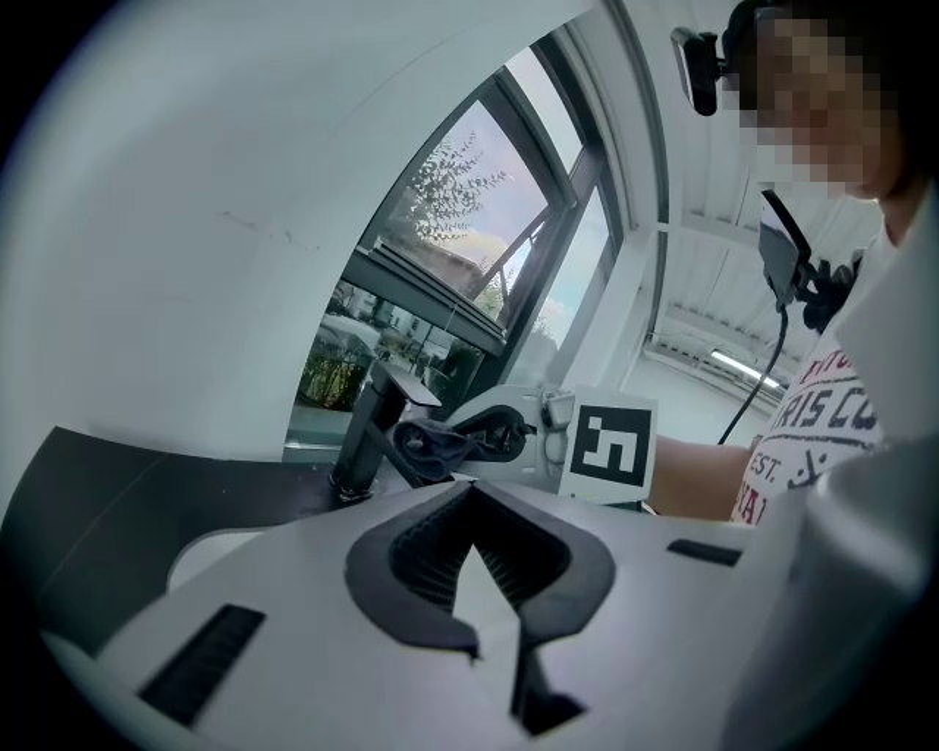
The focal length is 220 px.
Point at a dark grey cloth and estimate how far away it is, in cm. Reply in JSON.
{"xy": [432, 449], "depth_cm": 18.4}
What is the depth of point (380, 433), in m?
0.222
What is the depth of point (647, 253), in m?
1.384
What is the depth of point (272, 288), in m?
0.183
